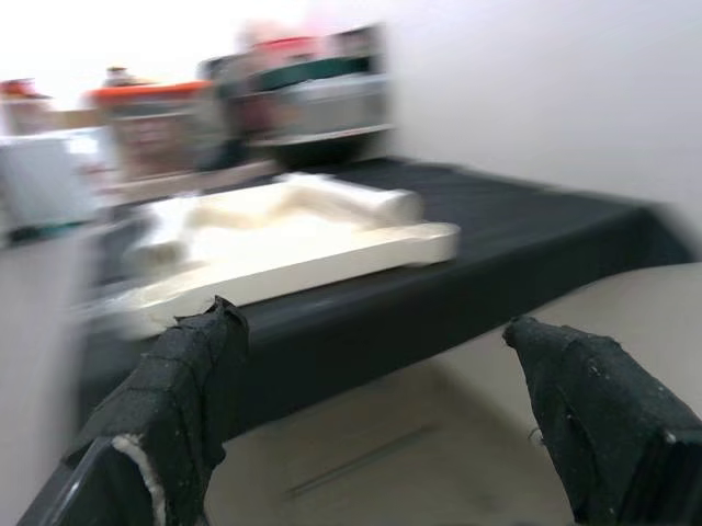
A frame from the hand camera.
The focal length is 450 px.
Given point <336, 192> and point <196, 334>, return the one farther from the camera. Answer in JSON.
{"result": "point <336, 192>"}
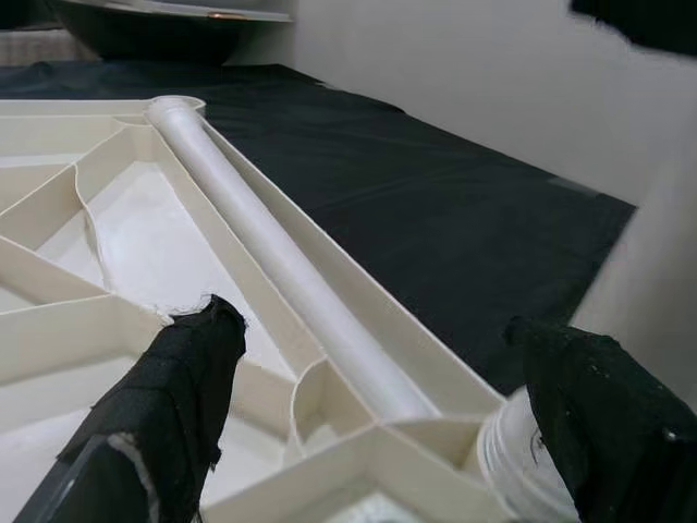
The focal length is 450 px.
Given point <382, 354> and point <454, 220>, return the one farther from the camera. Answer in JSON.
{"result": "point <454, 220>"}
